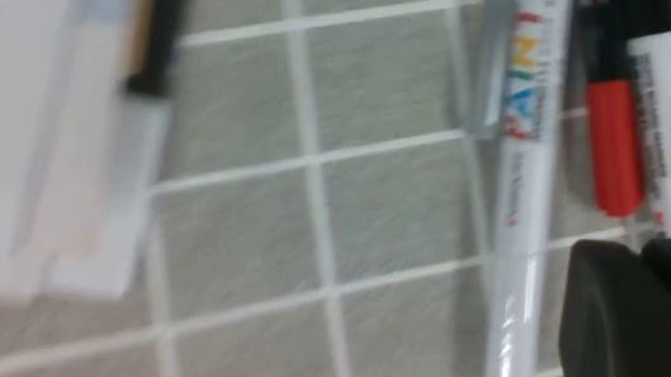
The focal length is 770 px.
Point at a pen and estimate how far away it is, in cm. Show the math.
Position in the image: (608, 94)
Edges: (579, 21), (620, 17)
Apparent size = √((620 − 579)² + (21 − 17)²) = 41 px
True size ≈ 1.2 cm
Depth = focal length × true size ÷ apparent size = 770 × 1.2 ÷ 41 = 22.5 cm
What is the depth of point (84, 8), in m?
0.19
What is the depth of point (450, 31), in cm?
23.1
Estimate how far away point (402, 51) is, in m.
0.23
